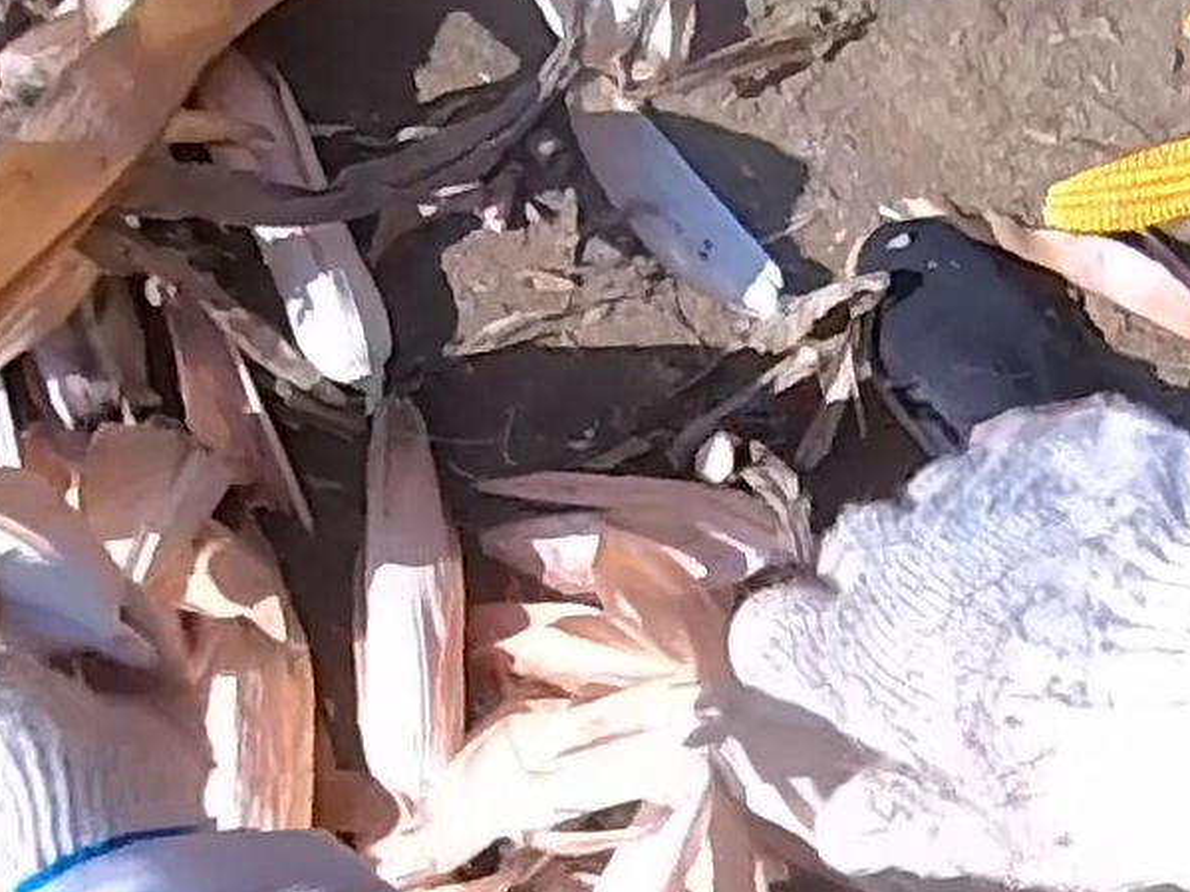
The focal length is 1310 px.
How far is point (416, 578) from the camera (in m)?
0.705
